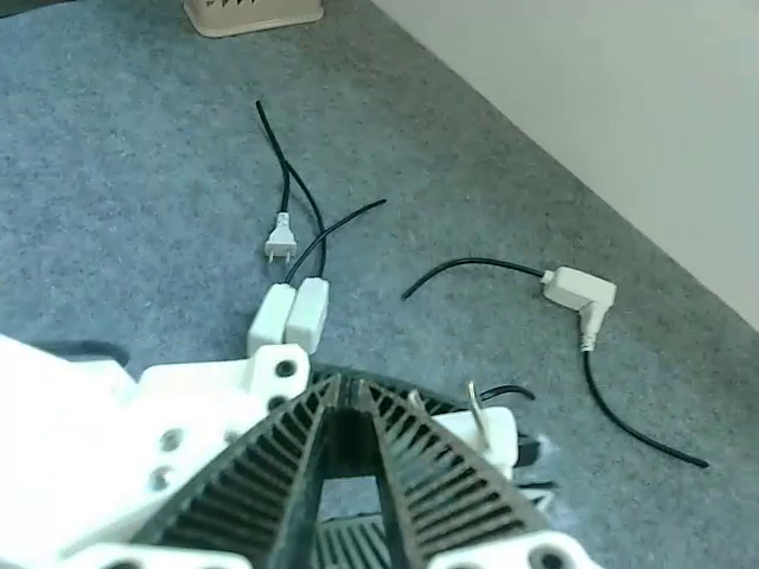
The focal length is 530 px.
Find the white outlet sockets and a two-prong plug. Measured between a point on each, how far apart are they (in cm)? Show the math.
White outlet sockets: at (293, 318), depth ≈ 35.5 cm
Two-prong plug: at (281, 245), depth ≈ 40.8 cm
Offset in the image plane ≈ 5.5 cm
Depth offset = 40.8 − 35.5 = 5.3 cm
Straight-line distance = √(offset in the image plane² + depth offset²) = √(5.5² + 5.3²) = 7.6 cm
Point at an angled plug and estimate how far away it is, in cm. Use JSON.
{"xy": [578, 288], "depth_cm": 42.5}
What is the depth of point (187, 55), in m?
0.522
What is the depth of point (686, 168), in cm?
45.7
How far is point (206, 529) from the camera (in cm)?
8.0
